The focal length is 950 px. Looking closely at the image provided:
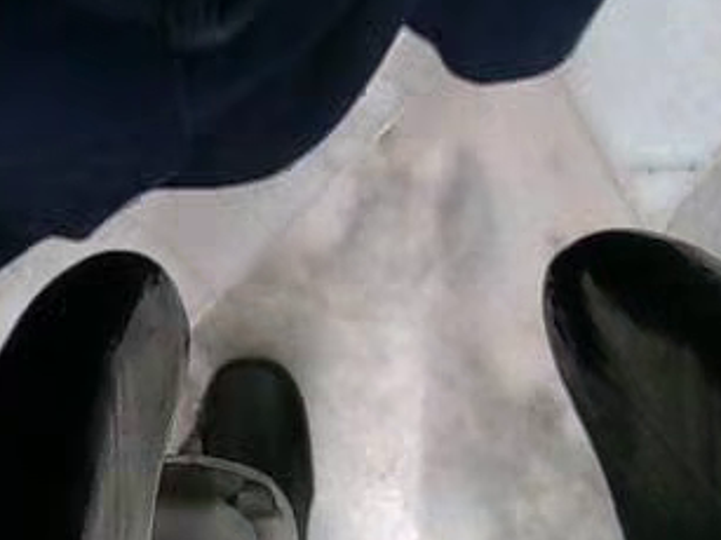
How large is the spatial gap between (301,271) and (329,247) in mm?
24

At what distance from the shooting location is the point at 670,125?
661 millimetres

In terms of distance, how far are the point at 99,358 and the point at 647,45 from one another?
2.092ft

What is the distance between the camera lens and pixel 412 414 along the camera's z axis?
2.130 feet

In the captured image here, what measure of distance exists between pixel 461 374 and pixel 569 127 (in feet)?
0.586

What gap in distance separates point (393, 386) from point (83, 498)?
591 millimetres

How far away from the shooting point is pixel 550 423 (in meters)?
0.659

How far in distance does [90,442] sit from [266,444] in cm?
55.2

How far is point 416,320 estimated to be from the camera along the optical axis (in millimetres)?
646

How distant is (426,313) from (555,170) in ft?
0.419

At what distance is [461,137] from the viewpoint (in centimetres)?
64.1

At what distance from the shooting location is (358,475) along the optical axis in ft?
2.128

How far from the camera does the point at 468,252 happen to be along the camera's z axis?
64.7 cm

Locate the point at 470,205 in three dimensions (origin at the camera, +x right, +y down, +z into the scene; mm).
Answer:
(71, -43, 645)

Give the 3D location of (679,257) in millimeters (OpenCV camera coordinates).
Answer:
(30, -1, 94)

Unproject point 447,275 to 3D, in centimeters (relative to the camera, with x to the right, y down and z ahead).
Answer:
(5.6, 0.3, 64.6)

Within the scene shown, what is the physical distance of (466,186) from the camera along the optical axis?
644mm

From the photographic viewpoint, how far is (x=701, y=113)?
0.663m
